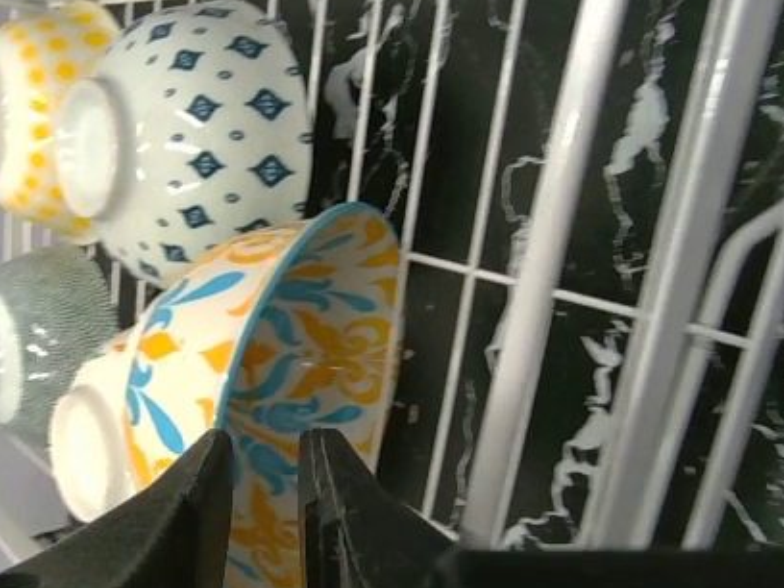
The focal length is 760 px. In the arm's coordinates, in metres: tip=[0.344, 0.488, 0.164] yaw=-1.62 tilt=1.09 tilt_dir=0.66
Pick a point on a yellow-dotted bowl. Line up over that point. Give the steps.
Yellow-dotted bowl: pixel (8, 87)
Where the gripper would land: (620, 372)
Offset right in the image ≈ -0.236 m
Offset up in the image ≈ 0.109 m
Image right, in the arm's axes = (cos(yaw), sin(yaw)) = (cos(-1.62), sin(-1.62)) = (-0.049, -0.999)
Image up, in the arm's axes = (-sin(yaw), cos(yaw)) = (0.999, -0.049)
Move = offset right * image right + offset up * image up = -0.236 * (-0.049, -0.999) + 0.109 * (0.999, -0.049) = (0.120, 0.230) m
Target = tip + move = (0.344, 0.488) + (0.120, 0.230) = (0.464, 0.718) m
Length of the move = sqrt(0.120^2 + 0.230^2) = 0.259 m
Lined up to begin with (within 0.02 m)? 0.259 >= 0.02, so no
